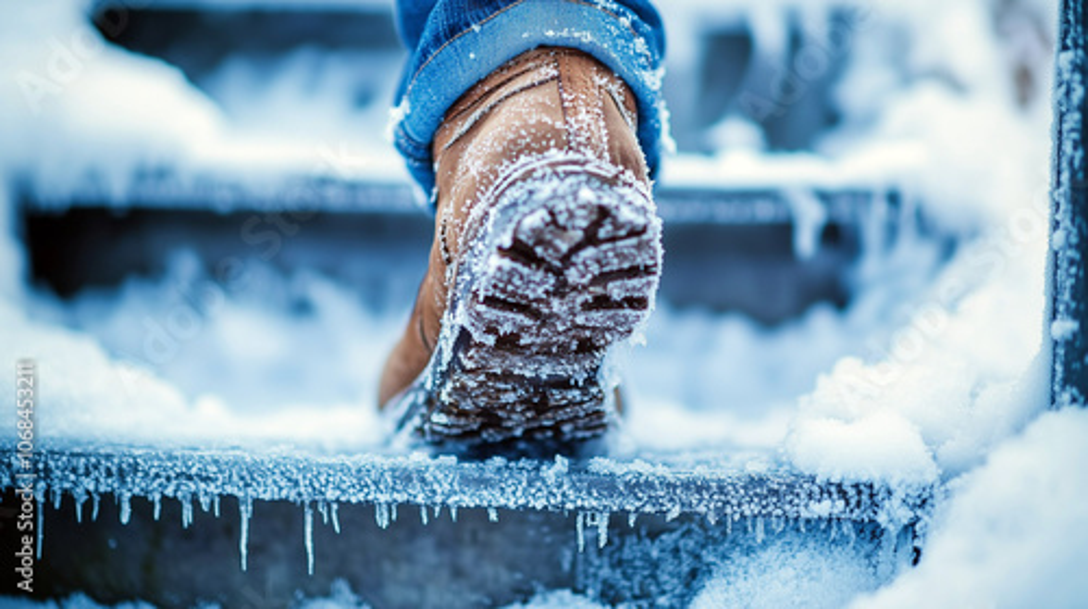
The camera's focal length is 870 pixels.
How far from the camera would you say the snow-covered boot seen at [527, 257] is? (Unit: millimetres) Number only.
426

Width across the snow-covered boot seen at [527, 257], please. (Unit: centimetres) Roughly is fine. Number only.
12

